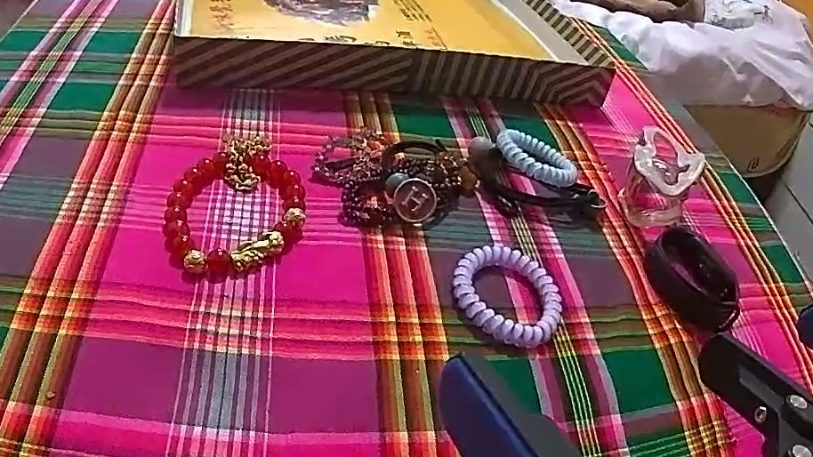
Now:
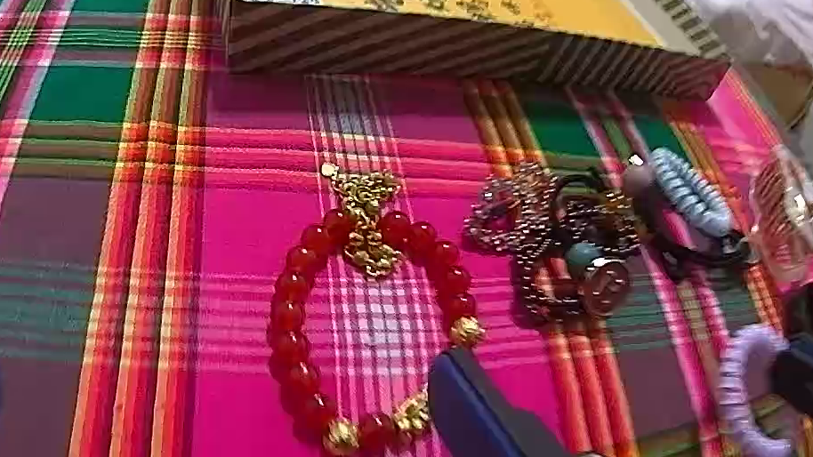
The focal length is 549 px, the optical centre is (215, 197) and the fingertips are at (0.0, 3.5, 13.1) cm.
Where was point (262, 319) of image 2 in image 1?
[162, 206]
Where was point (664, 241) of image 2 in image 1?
[499, 187]
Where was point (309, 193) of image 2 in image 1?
[211, 149]
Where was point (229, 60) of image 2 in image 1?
[176, 78]
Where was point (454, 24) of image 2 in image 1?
[328, 47]
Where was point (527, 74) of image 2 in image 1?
[400, 85]
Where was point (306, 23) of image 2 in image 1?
[221, 51]
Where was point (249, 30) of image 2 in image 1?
[183, 57]
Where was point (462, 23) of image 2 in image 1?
[336, 46]
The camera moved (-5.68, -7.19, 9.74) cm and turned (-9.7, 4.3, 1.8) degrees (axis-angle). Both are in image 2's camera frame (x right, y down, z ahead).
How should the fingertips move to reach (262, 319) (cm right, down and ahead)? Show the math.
Match in image 1: (162, 206)
Lens distortion: small
Without the rotation = (162, 206) rotated by (9.7, -4.3, -1.8) degrees = (118, 114)
Shift in y = 114 - 319 = -205 px
Pixels from centre = 114 - 197 = -83 px
Depth = (focal length * move down - pixels from centre * move ahead) / shift = (549 * (-7.19) - (-83) * 9.74) / (-205) = (-3947.31 - (-808.42)) / (-205) = -3138.89 / (-205) = 15.3 cm
Right of the camera = (x - centre x) * depth / focal length = (262 - 215) * 15.3 / 549 = 1.3 cm
Down from the camera = (y - centre y) * depth / focal length = (319 - 197) * 15.3 / 549 = 3.4 cm
From the fingertips = (right, down, depth) - fingertips = (1.3, 3.4, 15.3) - (0.0, 3.5, 13.1) = (1.3, -0.1, 2.2) cm
Would the fingertips close on that exact spot? no
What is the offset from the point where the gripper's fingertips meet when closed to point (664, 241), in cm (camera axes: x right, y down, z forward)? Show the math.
Match in image 1: (499, 187)
Lens distortion: too large to triangulate
Depth by eye ≈ 16.5 cm
Right of the camera ≈ 18.0 cm
Down from the camera ≈ 1.8 cm
From the fingertips = (right, down, depth) - fingertips = (18.0, 1.8, 16.5) - (0.0, 3.5, 13.1) = (18.0, -1.7, 3.4) cm
Would the fingertips close on that exact spot? no
